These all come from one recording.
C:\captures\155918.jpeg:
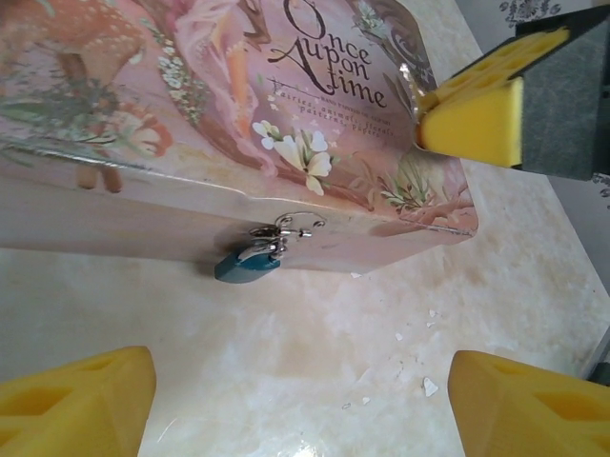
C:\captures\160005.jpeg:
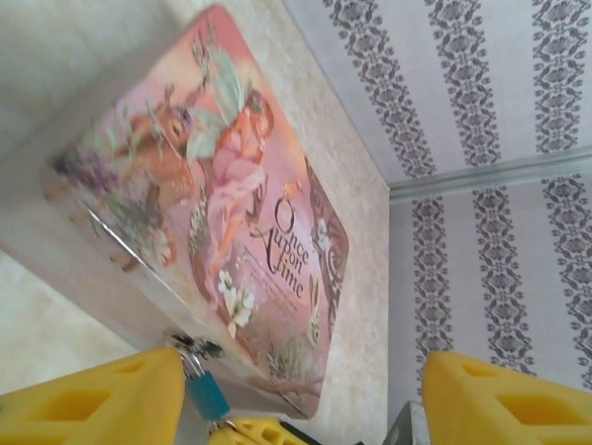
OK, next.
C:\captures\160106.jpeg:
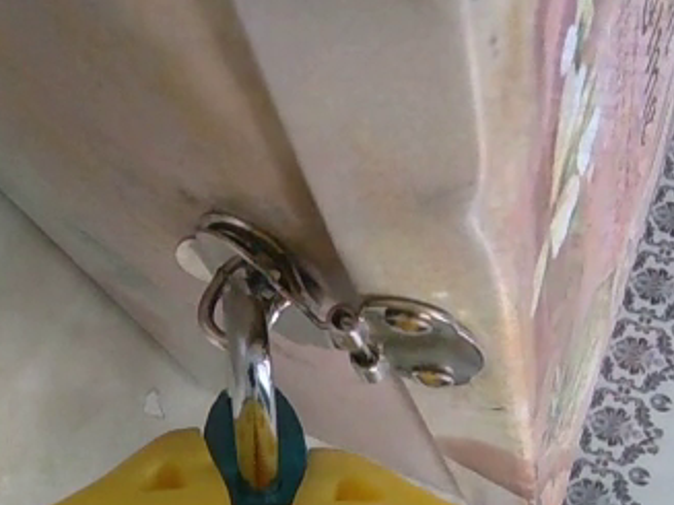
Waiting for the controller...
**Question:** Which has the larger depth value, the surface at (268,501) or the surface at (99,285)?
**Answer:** surface at (99,285)

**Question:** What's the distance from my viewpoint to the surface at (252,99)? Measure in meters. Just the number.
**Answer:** 0.060

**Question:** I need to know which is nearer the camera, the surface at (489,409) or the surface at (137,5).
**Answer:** surface at (137,5)

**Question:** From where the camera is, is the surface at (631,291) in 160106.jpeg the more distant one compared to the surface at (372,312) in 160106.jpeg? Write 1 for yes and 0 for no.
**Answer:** 1

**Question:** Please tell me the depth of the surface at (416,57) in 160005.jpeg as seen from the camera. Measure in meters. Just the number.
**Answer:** 0.647

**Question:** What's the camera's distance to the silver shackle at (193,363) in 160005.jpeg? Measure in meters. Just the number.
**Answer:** 0.219

